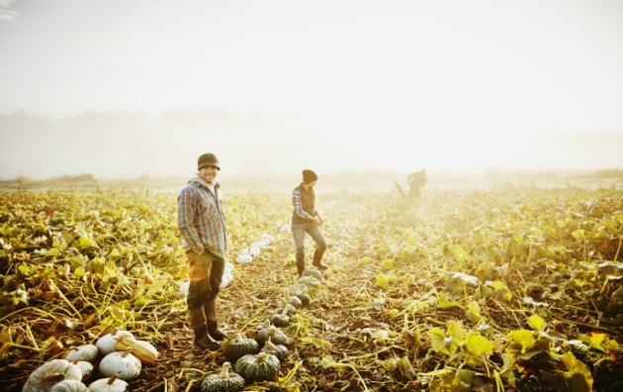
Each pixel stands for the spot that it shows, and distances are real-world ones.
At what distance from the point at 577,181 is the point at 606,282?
32.1m

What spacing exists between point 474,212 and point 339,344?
30.9 ft

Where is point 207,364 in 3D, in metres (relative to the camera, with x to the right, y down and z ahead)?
(-1.32, 2.13, 3.28)

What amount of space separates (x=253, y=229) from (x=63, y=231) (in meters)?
5.26

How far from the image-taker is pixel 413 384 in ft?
9.12

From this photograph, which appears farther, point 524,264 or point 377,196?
point 377,196

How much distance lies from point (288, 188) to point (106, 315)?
28714 mm

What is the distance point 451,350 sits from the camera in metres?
2.61

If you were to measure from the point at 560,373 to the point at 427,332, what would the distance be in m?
1.46

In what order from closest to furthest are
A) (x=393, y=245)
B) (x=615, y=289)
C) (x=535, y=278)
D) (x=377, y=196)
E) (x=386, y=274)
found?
(x=615, y=289) → (x=535, y=278) → (x=386, y=274) → (x=393, y=245) → (x=377, y=196)

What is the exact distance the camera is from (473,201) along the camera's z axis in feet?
43.3

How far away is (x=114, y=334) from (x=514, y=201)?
49.0 feet

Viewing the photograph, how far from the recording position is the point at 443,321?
388 cm

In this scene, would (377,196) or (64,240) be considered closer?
(64,240)

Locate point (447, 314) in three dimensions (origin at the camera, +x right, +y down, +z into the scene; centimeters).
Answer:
(211, 183, 402)

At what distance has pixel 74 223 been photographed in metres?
6.39

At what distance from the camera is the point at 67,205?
10.6 meters

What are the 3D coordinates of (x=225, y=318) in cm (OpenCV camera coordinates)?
(-148, 212, 450)

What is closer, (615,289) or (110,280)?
(615,289)

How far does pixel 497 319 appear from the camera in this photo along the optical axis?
12.3ft

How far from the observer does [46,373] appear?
2590 millimetres

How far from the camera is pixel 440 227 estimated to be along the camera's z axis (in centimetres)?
898

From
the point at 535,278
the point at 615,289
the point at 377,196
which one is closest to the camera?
the point at 615,289
